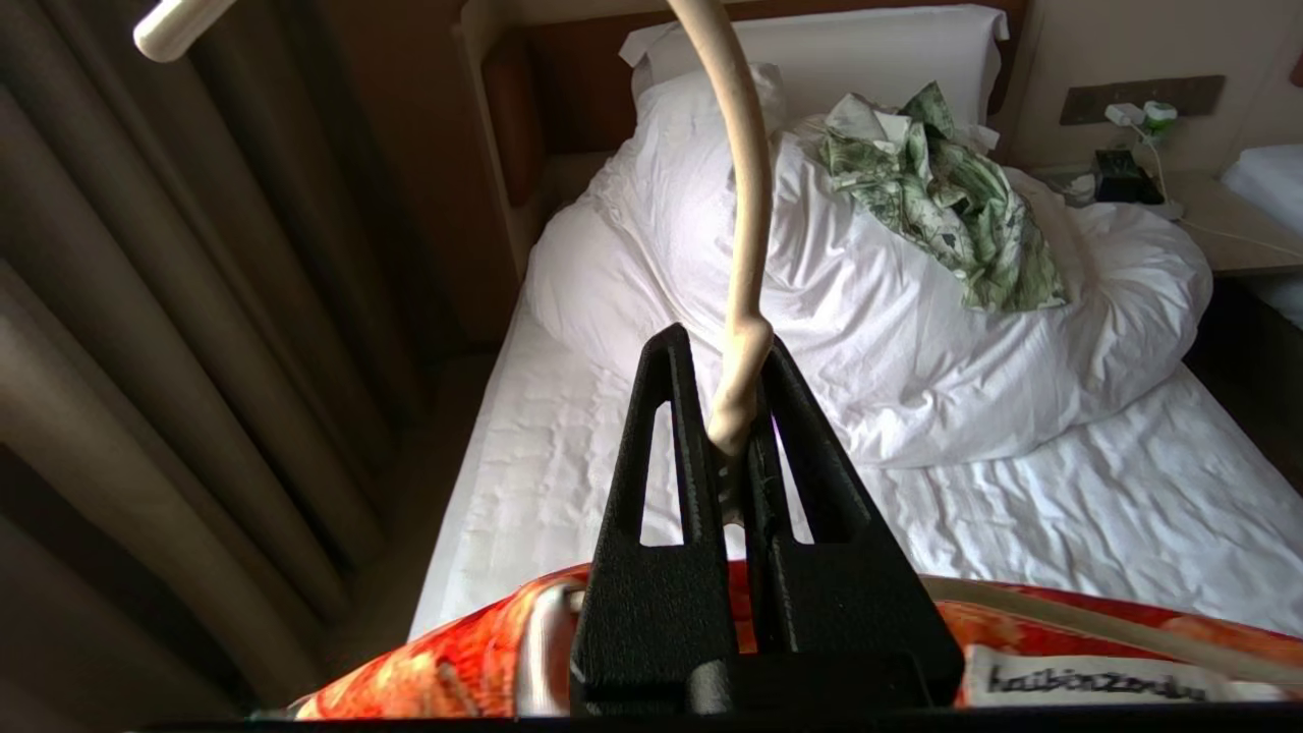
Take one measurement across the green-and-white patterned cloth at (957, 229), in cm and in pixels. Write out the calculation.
Actual span ~ 41.6 cm
Edge pixels: (856, 97), (1020, 310)
Span in pixels = sqrt((1020 - 856)**2 + (310 - 97)**2) = 269 px
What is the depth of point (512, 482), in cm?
103.4
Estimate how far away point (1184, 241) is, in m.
1.105
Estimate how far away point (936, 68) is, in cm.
133.7
